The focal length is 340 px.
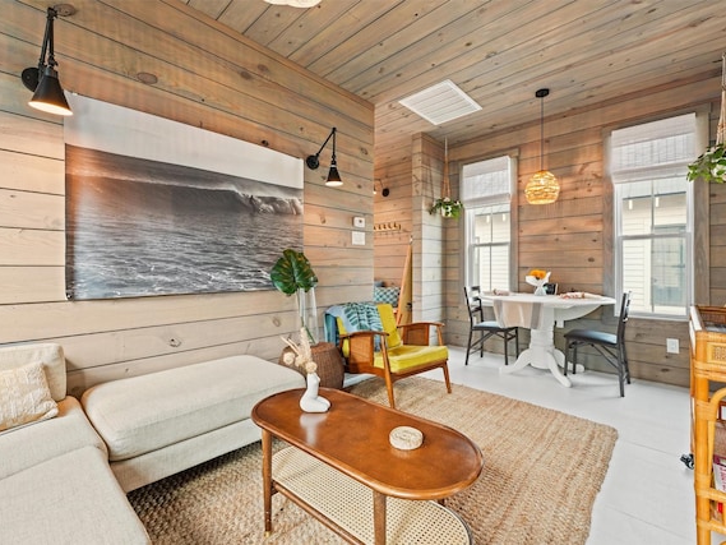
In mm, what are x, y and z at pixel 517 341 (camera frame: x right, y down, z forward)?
(1842, 816, 3982)

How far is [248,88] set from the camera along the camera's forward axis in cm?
275

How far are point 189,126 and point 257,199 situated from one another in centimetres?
65

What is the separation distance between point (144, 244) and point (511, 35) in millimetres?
3006

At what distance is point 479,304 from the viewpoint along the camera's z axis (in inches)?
172

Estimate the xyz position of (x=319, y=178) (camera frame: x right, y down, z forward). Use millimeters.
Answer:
(-397, -889, 3256)

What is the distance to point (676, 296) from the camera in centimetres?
323

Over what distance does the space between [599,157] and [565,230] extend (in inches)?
32.9

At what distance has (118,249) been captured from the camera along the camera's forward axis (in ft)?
6.97

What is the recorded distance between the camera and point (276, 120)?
2.92 meters

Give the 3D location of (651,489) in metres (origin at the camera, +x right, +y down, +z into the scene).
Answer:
(1.49, 1.12, 1.69)

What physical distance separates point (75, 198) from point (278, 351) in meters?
1.68

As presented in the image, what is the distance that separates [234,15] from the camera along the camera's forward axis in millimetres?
2507

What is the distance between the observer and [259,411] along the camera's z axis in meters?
1.60

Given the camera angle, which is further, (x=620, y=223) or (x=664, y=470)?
(x=620, y=223)

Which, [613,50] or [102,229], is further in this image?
[613,50]

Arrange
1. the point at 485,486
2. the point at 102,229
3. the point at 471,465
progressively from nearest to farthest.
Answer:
the point at 471,465 → the point at 485,486 → the point at 102,229

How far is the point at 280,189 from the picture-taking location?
2903 mm

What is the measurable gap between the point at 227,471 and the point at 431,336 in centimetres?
313

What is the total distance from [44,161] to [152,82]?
81 cm

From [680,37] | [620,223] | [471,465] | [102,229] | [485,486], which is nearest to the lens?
[471,465]

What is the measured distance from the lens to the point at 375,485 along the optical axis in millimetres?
1040

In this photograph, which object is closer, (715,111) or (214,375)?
(214,375)
